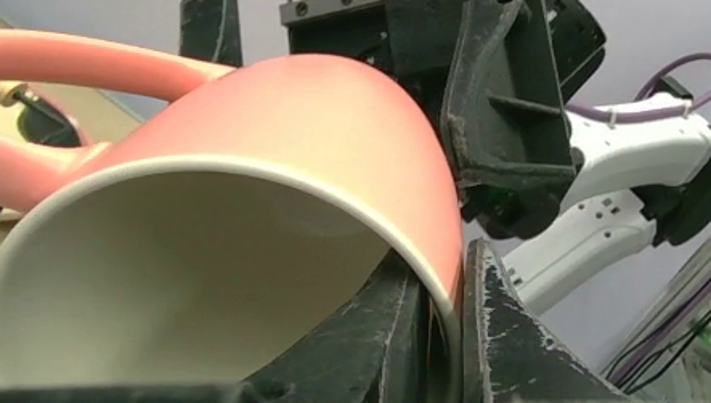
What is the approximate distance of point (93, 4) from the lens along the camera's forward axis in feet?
2.93

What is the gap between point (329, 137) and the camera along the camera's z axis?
0.400 feet

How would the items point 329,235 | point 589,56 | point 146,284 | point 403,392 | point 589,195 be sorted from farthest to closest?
point 589,195
point 589,56
point 329,235
point 146,284
point 403,392

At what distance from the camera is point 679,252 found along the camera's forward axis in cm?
78.7

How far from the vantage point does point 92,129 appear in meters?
0.79

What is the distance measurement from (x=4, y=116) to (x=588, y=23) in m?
0.57

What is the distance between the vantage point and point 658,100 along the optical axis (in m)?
0.51

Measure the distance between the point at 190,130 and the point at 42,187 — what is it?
0.03 m

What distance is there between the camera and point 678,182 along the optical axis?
0.51 meters

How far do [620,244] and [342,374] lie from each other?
0.51 m

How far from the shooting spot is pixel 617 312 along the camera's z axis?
0.83 m

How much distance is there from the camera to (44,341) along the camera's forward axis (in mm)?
139

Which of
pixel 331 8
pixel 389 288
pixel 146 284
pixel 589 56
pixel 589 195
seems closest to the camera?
pixel 389 288

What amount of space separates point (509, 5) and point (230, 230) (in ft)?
0.38

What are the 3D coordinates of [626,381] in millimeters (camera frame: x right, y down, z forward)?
(336, 225, 835)

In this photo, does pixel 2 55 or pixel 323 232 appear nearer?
pixel 2 55

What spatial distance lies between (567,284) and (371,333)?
500 mm

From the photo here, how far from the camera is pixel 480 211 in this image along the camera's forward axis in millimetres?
373

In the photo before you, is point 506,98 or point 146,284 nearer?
point 146,284

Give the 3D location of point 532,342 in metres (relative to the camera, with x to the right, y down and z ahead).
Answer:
(0.023, 0.018, 0.087)

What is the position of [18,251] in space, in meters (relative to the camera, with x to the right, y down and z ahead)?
(-0.052, 0.007, 0.123)

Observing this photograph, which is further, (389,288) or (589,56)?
(589,56)

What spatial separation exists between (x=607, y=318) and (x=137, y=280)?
2.582ft
